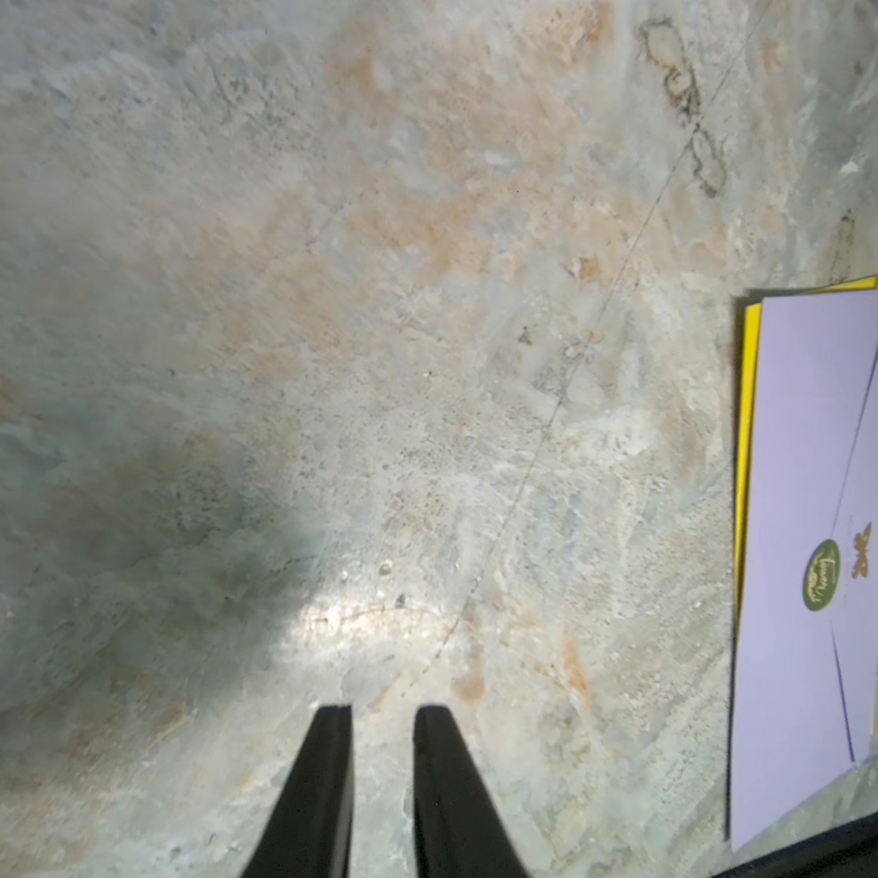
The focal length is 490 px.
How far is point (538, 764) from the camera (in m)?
0.167
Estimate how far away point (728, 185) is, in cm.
16.9
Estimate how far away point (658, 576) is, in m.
0.180
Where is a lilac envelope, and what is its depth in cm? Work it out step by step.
Pixel: (833, 336)
Edges: (794, 807), (836, 292)
Size in pixels = sqrt((836 - 794)**2 + (807 - 292)**2) = 517 px
Physical size ~ 22.5 cm
Depth = focal length * physical size / size in pixels = 490 * 22.5 / 517 = 21.3 cm
